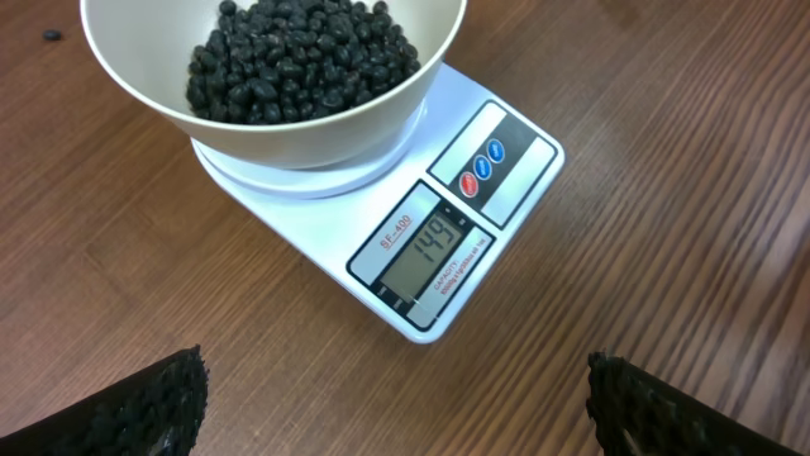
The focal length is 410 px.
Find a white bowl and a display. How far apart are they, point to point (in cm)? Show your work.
White bowl: pixel (144, 33), depth ~ 20.4 cm
Display: pixel (423, 255), depth ~ 22.5 cm
Gap in the image plane ~ 18.0 cm
Depth gap = 22.5 - 20.4 = 2.1 cm
Total distance = sqrt(gap in the image plane**2 + depth gap**2) = sqrt(18.0**2 + 2.1**2) = 18.1 cm
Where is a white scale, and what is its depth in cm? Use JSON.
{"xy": [403, 217], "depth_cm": 23.0}
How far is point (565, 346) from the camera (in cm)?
23.0
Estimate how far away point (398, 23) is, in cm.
24.8
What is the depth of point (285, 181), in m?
0.220
